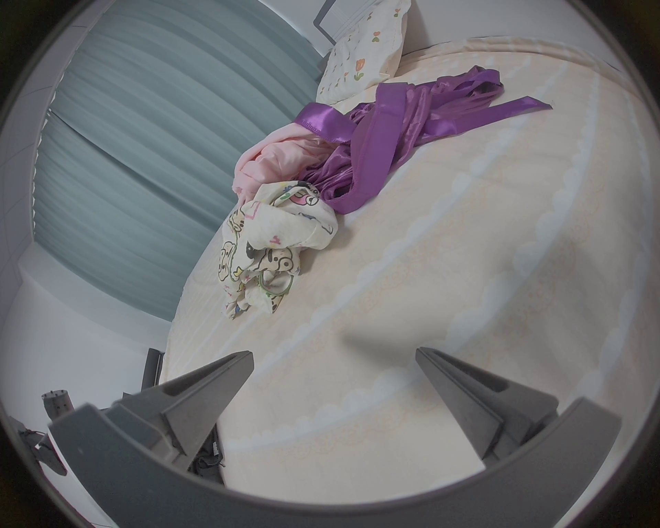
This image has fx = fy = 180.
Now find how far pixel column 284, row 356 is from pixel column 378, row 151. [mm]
Approximately 240 millimeters.
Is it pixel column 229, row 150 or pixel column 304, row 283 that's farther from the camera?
Pixel column 229, row 150.
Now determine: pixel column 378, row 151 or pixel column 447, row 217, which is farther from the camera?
Pixel column 378, row 151.
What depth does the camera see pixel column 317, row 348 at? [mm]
Approximately 146 millimeters.
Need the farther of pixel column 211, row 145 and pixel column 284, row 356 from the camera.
Pixel column 211, row 145.
